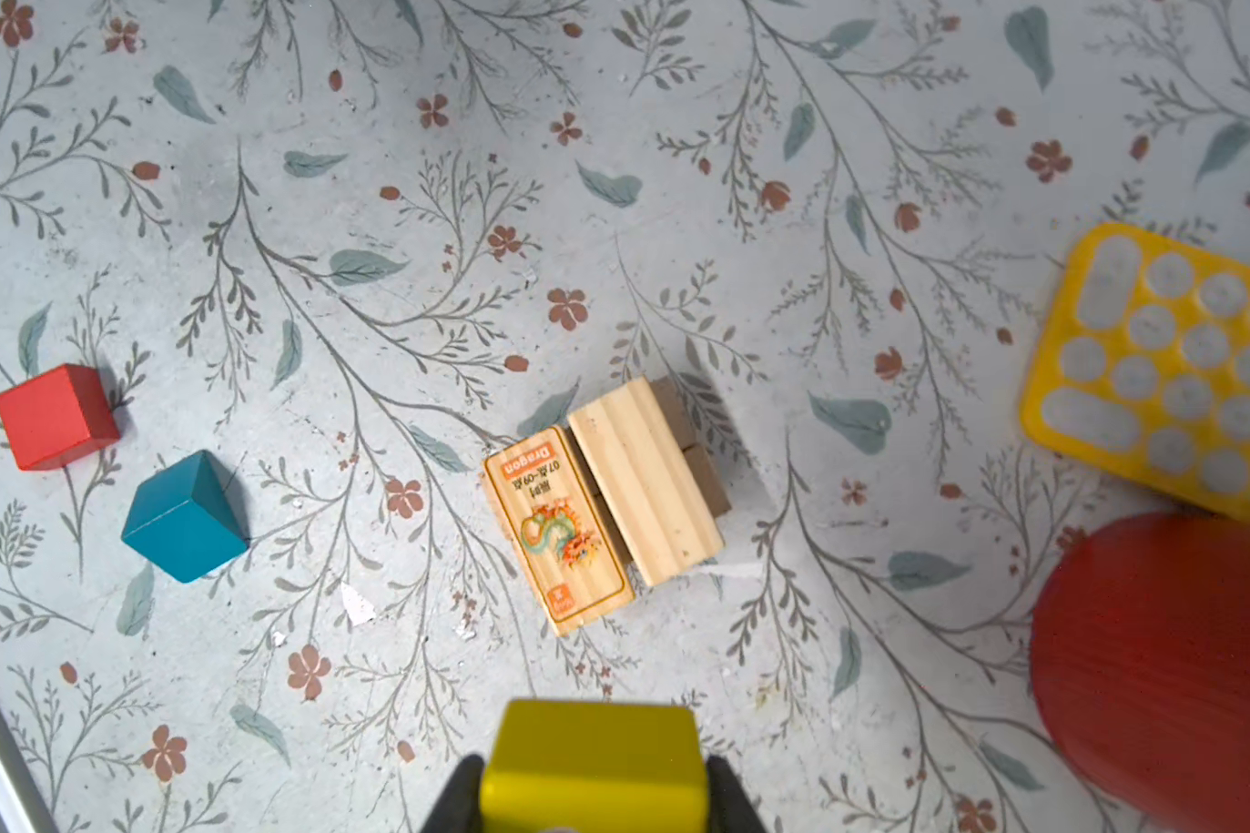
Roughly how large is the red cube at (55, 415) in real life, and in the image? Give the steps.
True size ≈ 3.2 cm
Edges: (40, 375), (73, 459)
Size in pixels = √((73 - 40)² + (459 - 375)²) = 90 px
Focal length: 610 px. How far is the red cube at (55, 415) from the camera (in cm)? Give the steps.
Depth = focal length · true size / size in pixels = 610 · 3.2 / 90 = 21.7 cm
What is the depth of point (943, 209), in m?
0.24
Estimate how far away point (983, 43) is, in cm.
24.7
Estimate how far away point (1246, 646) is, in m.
0.16
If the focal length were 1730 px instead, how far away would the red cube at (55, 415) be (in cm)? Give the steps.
Depth = focal length · true size / size in pixels = 1730 · 3.2 / 90 = 61.5 cm
